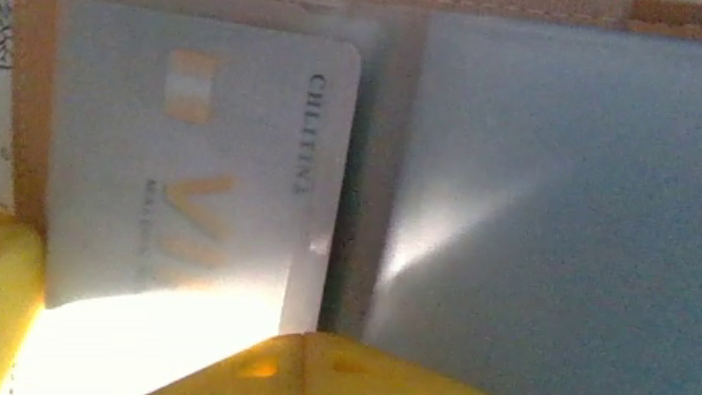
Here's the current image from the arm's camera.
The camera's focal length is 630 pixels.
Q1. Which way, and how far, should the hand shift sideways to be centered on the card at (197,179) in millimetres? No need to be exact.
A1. left by 17

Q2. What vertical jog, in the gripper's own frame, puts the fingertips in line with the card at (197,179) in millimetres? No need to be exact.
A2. up by 22

